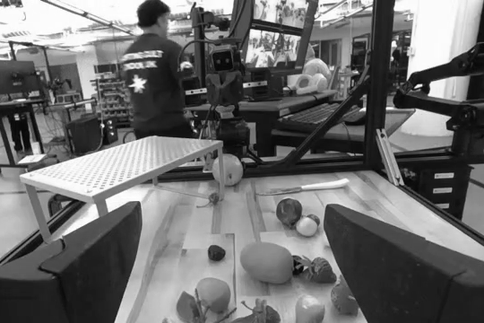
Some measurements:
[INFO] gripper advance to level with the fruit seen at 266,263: 21.9 centimeters
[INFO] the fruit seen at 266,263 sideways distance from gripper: 6.7 centimeters to the right
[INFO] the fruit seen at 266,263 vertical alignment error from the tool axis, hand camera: 19.8 centimeters down
